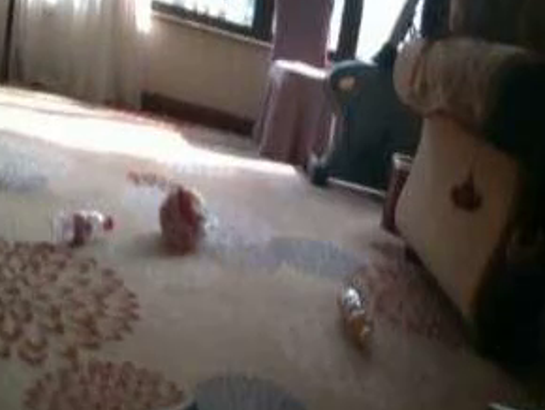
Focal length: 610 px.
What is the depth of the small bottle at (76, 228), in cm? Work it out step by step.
True span ≈ 16.7 cm
Edges: (55, 228), (111, 228)
Span in the image = 111 − 55 = 56 px
Depth = focal length × true span / span in the image = 610 × 16.7 / 56 = 181.9 cm
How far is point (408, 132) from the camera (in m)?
3.378
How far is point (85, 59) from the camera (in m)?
3.779
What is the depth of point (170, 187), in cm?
246.5
